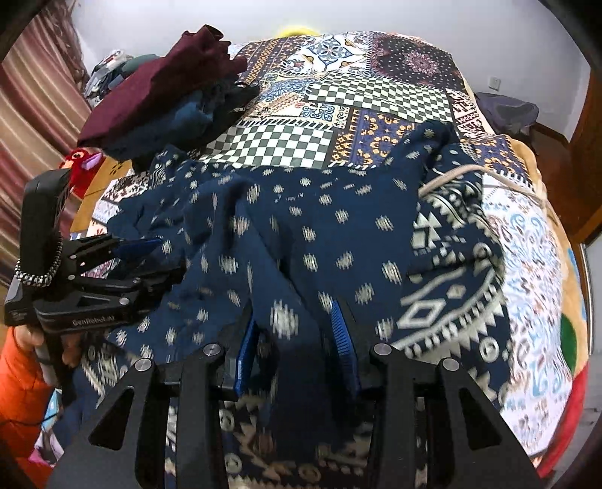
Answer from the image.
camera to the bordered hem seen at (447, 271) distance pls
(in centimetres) approximately 11.6 centimetres
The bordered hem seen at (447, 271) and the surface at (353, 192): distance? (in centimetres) approximately 8.4 centimetres
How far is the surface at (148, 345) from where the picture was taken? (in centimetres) approximately 12.2 centimetres
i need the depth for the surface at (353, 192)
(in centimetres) approximately 15.7 centimetres
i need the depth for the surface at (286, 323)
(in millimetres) approximately 96 millimetres
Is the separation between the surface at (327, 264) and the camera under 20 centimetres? yes
